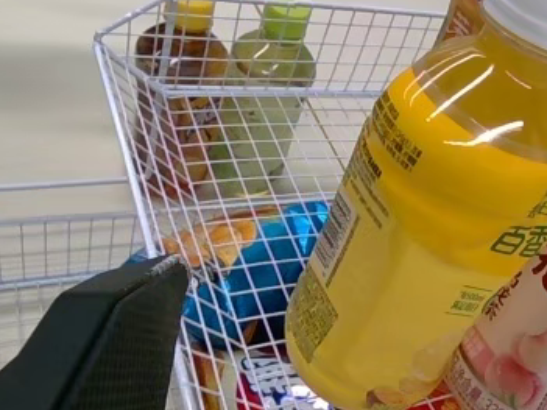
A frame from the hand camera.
> Answer this for the image: point <522, 318> closer to the camera than point <292, 72>?
yes
> What's the distance from my viewpoint to point <472, 181>? Roughly is fine.
0.16 m
> Depth estimate for point <95, 251>, please. Roughly is fine.
0.42 m
